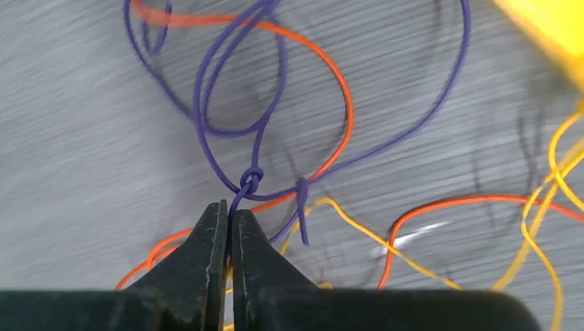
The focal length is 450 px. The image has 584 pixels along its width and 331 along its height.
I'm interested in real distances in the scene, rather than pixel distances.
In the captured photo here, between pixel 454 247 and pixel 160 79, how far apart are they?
12.8 cm

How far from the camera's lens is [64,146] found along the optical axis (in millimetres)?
171

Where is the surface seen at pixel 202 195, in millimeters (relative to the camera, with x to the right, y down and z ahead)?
(-36, 12, 176)

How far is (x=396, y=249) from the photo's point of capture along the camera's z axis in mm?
181

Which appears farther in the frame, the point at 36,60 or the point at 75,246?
the point at 75,246

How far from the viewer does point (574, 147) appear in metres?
0.17

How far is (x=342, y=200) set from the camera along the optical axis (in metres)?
0.17

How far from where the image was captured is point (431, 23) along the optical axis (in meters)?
0.15

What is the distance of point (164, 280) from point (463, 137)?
0.12 m

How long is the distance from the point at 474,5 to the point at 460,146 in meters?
0.05

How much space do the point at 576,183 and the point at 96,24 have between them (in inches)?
7.11

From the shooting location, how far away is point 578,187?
17.1 centimetres

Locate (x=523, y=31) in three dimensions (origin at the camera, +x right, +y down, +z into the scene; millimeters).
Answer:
(74, -43, 154)

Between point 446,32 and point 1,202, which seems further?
point 1,202

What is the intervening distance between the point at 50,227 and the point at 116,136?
0.05 m

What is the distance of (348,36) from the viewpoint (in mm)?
156

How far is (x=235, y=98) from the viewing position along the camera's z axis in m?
0.16

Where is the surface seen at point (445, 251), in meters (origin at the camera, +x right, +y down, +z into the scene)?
(0.058, 0.033, 0.180)

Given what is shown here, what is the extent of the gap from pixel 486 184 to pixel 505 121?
0.02 m

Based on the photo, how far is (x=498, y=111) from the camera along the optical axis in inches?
6.41
